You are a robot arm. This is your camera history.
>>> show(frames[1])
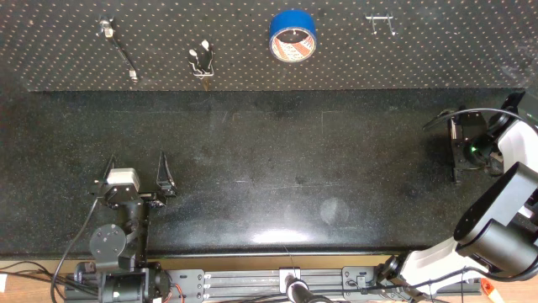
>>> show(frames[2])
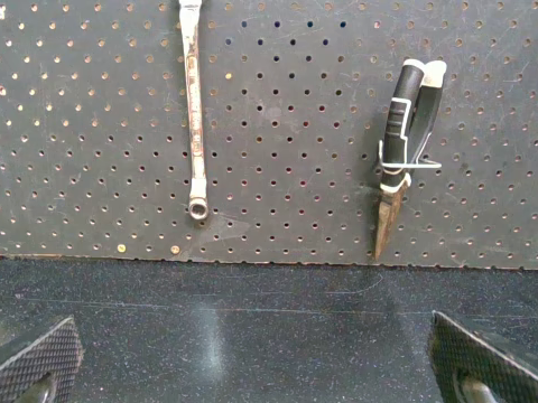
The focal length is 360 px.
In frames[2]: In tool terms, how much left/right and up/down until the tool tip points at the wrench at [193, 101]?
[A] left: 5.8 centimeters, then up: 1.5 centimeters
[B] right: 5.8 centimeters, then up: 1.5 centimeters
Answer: [A] left: 5.8 centimeters, then up: 1.5 centimeters
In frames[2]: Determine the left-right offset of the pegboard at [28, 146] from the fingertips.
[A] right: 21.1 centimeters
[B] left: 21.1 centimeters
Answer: [B] left: 21.1 centimeters
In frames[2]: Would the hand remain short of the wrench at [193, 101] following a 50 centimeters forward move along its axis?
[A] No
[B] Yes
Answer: [A] No
